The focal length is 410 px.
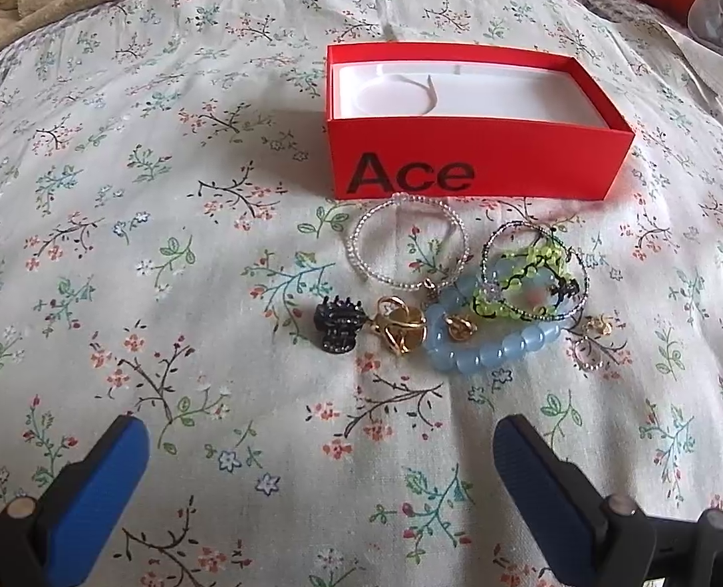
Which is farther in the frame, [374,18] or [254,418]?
[374,18]

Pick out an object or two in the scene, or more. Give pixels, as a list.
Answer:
- small ring (590, 354)
- green bead bracelet (527, 278)
- clear bead bracelet (405, 248)
- blue bead bracelet (495, 351)
- gold ring (398, 327)

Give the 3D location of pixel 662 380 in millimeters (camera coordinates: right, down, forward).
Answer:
(158, 43, 167)

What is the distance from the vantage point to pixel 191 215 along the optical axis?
213 mm

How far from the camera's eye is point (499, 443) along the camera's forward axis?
0.355 ft

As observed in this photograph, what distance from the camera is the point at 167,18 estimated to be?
1.221ft

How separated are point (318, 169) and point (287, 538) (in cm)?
20.5

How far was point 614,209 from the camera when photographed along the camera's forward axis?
221 millimetres

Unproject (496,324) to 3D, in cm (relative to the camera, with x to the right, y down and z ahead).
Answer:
(6.4, 1.4, 18.5)

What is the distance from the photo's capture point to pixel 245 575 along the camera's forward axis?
0.125 meters

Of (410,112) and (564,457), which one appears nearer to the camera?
(564,457)

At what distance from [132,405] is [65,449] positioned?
4.2 cm

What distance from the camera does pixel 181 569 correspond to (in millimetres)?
123

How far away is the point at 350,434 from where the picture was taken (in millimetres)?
162

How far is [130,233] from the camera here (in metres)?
0.208

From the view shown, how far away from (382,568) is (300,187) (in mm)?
204

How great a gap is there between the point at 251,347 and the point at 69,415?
9.8 centimetres
